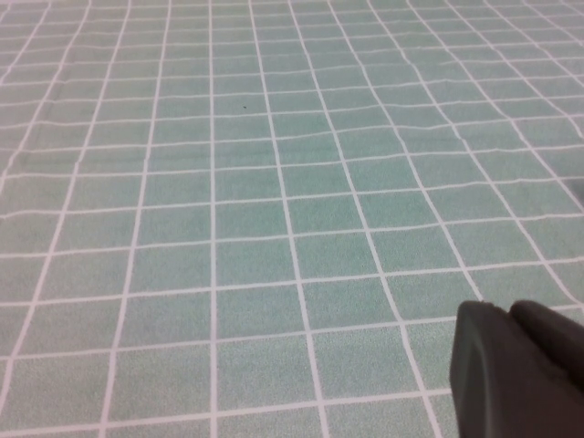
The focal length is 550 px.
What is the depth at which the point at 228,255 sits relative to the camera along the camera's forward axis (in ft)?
1.12

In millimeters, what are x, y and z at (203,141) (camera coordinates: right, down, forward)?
(-69, -68, 445)

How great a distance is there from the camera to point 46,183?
1.316 ft

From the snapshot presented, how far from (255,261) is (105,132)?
0.20m

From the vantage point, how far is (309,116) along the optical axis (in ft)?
1.57

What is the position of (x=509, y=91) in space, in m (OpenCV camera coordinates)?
(0.201, -0.122, 0.505)

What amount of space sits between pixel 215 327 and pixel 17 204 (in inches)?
7.16

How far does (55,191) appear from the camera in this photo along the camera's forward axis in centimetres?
39.4

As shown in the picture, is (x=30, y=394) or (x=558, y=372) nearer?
(x=558, y=372)

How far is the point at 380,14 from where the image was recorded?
66.2 centimetres

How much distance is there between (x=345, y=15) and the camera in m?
0.66

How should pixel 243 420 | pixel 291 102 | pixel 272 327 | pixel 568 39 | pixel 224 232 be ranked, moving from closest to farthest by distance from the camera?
1. pixel 243 420
2. pixel 272 327
3. pixel 224 232
4. pixel 291 102
5. pixel 568 39

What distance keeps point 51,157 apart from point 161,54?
20.6cm

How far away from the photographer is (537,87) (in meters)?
0.51

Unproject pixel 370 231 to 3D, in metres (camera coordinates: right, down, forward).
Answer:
(0.053, 0.003, 0.359)

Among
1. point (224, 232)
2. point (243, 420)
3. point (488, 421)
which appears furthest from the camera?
point (224, 232)

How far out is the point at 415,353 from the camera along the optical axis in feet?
0.94

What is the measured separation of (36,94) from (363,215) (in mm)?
336

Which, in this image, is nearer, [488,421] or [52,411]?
[488,421]

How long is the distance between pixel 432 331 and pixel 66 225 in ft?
0.79

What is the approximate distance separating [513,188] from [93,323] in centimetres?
29.2

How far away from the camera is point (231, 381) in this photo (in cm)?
27.4

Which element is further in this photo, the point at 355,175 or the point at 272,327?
the point at 355,175
